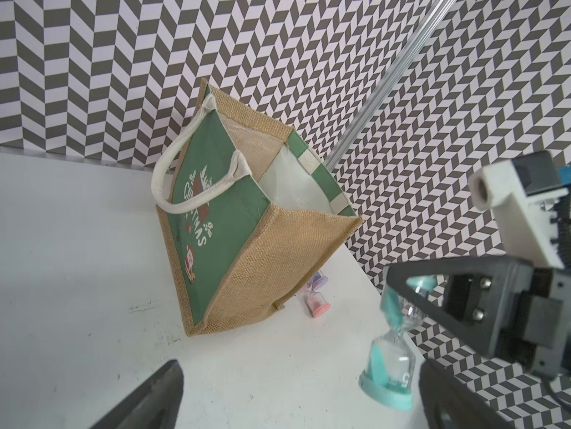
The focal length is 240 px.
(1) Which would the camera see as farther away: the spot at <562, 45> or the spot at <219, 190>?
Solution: the spot at <562, 45>
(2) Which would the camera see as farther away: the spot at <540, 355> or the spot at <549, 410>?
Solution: the spot at <549, 410>
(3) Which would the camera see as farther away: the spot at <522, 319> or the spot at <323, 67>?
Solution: the spot at <323, 67>
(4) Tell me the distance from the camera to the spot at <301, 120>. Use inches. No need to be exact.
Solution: 27 inches
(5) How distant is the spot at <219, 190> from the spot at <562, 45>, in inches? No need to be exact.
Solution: 29 inches
